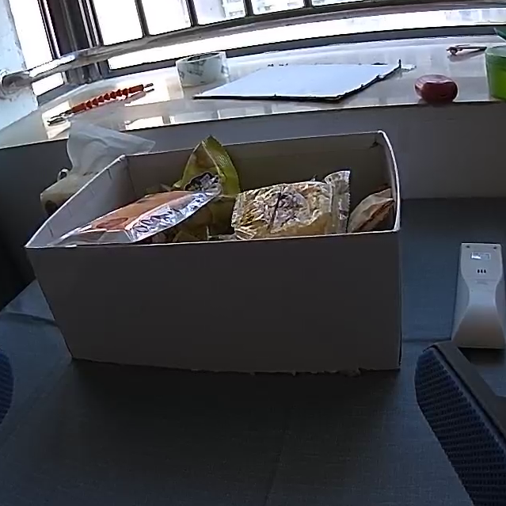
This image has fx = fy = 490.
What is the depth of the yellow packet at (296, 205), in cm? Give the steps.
Actual span ≈ 9.6 cm
Edge pixels: (233, 212), (349, 201)
Span in pixels = √((349 - 233)² + (212 - 201)²) = 117 px
Distance = focal length × actual span / span in pixels = 490 × 9.6 / 117 = 40.2 cm
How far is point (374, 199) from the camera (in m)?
0.39
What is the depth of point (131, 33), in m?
1.11
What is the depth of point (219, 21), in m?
0.99
